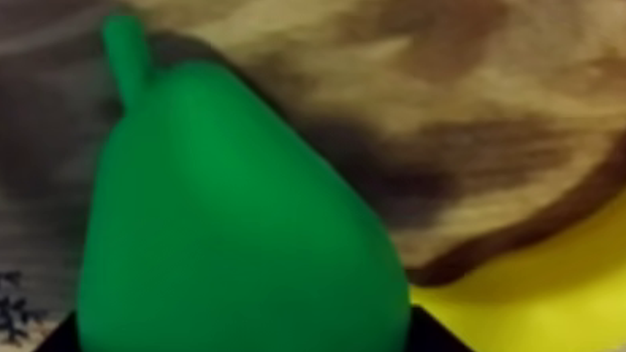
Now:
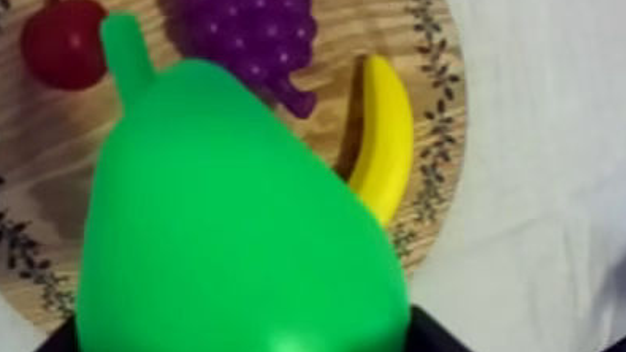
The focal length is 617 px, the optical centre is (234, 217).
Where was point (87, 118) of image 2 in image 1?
out of view
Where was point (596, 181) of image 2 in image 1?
out of view
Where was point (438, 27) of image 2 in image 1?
out of view
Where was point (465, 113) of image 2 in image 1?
out of view
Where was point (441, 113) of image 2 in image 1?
out of view
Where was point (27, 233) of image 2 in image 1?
out of view
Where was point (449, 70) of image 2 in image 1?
out of view
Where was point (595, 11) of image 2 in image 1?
out of view
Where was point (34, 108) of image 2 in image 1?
out of view
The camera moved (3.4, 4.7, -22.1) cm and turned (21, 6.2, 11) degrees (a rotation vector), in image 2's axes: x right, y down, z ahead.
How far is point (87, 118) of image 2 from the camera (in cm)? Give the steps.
Match in image 1: out of view, so can't triangulate
Depth by eye ≈ 34.7 cm
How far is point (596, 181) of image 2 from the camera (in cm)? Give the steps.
Match in image 1: out of view, so can't triangulate
Depth by eye ≈ 44.7 cm
